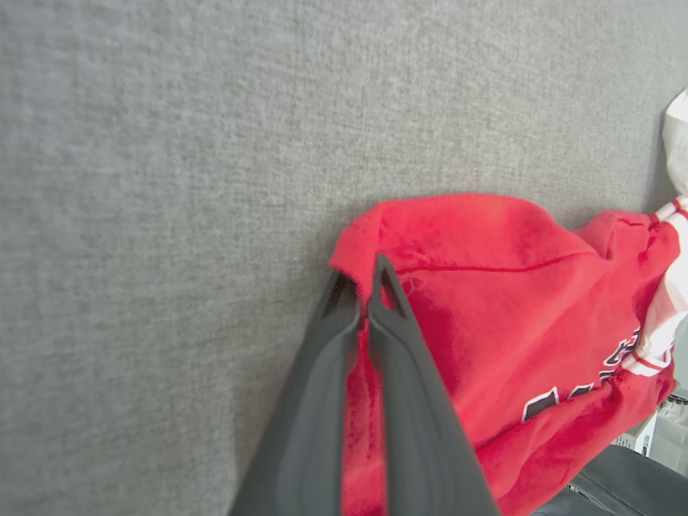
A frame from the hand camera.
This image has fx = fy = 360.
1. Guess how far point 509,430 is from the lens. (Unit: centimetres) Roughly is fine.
Roughly 16 centimetres.
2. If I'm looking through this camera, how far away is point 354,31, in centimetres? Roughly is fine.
The camera is 8 centimetres from point 354,31.
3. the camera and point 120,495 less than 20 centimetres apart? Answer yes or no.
Yes.
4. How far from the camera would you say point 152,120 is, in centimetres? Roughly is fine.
It's roughly 6 centimetres from the lens.
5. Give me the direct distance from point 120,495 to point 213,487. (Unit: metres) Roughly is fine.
About 0.02 metres apart.
